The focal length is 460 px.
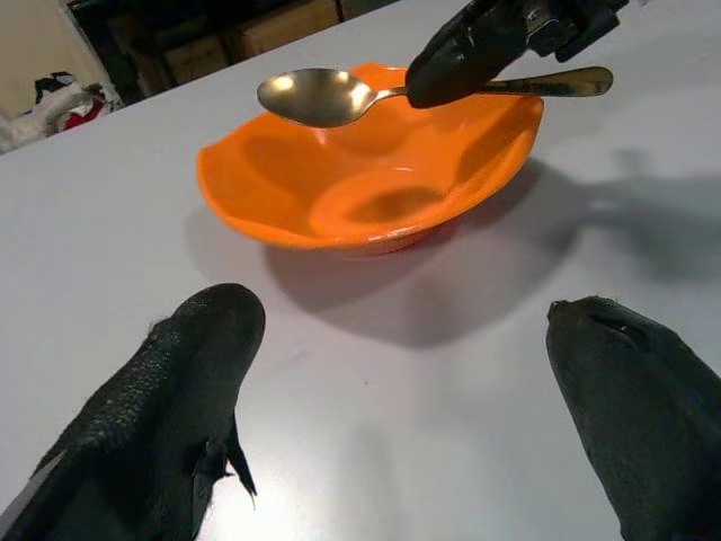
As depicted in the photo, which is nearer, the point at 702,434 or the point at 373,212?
the point at 702,434

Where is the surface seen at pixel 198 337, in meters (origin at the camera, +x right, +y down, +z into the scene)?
(-0.027, 0.011, 0.076)

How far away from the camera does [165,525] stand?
0.065 metres

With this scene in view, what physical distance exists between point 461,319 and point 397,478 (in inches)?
3.23

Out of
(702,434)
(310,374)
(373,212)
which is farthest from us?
(373,212)

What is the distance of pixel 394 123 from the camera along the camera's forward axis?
1.064 ft

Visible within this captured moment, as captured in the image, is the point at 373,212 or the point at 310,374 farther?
the point at 373,212

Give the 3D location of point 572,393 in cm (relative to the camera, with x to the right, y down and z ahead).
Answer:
(4.2, 2.5, 9.2)

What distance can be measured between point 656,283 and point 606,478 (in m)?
0.172

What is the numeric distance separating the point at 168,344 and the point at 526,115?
0.227m

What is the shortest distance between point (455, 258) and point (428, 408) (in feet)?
0.302

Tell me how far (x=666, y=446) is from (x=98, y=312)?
1.012 feet

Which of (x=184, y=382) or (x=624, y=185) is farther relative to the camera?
(x=624, y=185)

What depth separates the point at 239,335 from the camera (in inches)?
3.58

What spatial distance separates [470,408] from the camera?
0.194 m

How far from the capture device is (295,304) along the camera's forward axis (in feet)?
0.848

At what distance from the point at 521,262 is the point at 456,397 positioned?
0.287 feet

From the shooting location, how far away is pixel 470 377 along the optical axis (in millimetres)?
204

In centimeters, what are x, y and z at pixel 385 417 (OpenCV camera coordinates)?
(0.9, 6.4, 19.9)

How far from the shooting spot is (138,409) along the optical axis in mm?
61

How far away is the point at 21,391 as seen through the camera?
0.839 ft

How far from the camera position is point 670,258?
0.747ft

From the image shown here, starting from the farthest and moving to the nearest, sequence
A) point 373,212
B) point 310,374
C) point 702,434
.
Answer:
point 373,212 > point 310,374 > point 702,434
